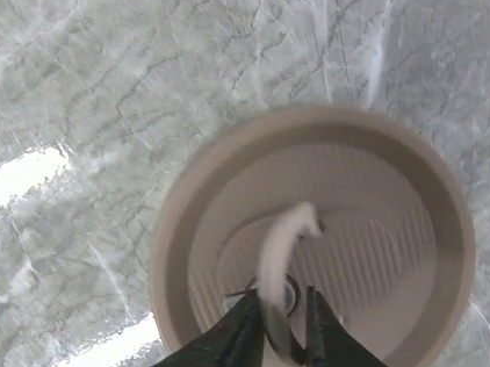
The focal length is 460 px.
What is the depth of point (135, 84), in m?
0.145
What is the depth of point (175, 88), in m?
0.148
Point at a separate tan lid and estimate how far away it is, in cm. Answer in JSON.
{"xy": [390, 261], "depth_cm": 17.9}
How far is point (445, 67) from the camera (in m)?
0.166
